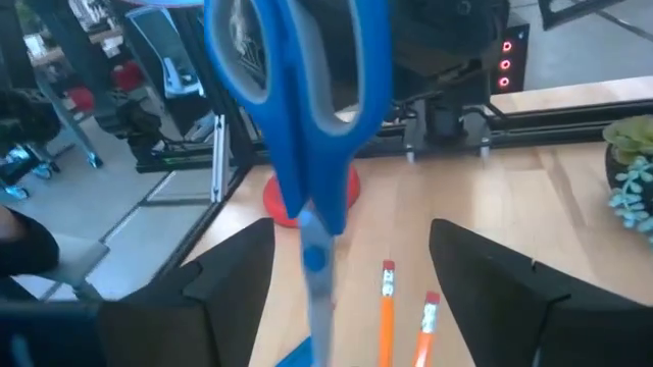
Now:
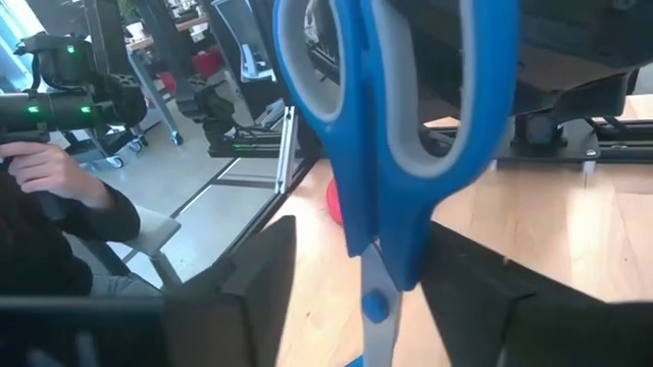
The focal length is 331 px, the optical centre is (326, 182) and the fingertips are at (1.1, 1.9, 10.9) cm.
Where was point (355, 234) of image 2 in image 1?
[292, 198]
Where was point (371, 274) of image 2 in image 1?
[309, 234]
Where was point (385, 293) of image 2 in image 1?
[321, 245]
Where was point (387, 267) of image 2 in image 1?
[320, 219]
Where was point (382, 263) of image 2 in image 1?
[316, 218]
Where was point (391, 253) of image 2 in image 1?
[322, 207]
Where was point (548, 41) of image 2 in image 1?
[417, 35]
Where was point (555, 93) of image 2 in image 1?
[434, 79]
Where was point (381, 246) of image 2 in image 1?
[313, 203]
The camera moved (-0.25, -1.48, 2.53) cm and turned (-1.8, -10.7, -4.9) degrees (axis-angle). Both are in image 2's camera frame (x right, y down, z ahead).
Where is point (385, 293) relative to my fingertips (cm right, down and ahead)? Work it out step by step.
Match in image 1: (321, 245)
Lens distortion: small
Corrected for the turn = (321, 245) rotated by (1.8, 10.7, 4.9) degrees = (378, 237)
Parallax in y = 237 - 293 = -56 px
Pixels from centre = 237 - 182 = 55 px
Depth = (focal length * move down - pixels from centre * move ahead) / parallax = (331 * (-1.48) - 55 * 2.53) / (-56) = (-489.88 - 139.15) / (-56) = -629.03 / (-56) = 11.2 cm
Right of the camera = (x - centre x) * depth / focal length = (385 - 326) * 11.2 / 331 = 2.0 cm
Down from the camera = (y - centre y) * depth / focal length = (293 - 182) * 11.2 / 331 = 3.8 cm
Offset = (right, down, depth) - fingertips = (2.0, 3.8, 11.2) - (1.1, 1.9, 10.9) = (0.9, 1.9, 0.3) cm
If I closed now, would that point be between the fingertips? no
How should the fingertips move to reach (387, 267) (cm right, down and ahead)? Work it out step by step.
Match in image 1: (320, 219)
Lens distortion: small
Corrected for the turn = (320, 219) rotated by (1.8, 10.7, 4.9) degrees = (379, 211)
Parallax in y = 211 - 267 = -56 px
Pixels from centre = 211 - 182 = 29 px
Depth = (focal length * move down - pixels from centre * move ahead) / parallax = (331 * (-1.48) - 29 * 2.53) / (-56) = (-489.88 - 73.37) / (-56) = -563.25 / (-56) = 10.1 cm
Right of the camera = (x - centre x) * depth / focal length = (387 - 326) * 10.1 / 331 = 1.9 cm
Down from the camera = (y - centre y) * depth / focal length = (267 - 182) * 10.1 / 331 = 2.6 cm
Offset = (right, down, depth) - fingertips = (1.9, 2.6, 10.1) - (1.1, 1.9, 10.9) = (0.8, 0.7, -0.8) cm
If I closed now, would that point be between the fingertips? yes
